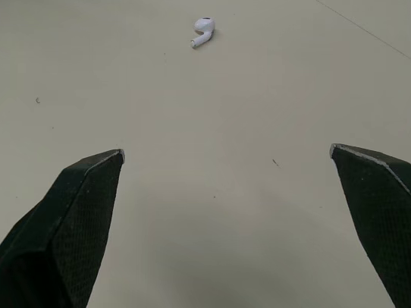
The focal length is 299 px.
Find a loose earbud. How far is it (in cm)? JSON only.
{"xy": [204, 28], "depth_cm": 24.0}
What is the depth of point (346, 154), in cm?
9.2
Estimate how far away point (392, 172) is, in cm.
7.1
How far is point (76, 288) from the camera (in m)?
0.065
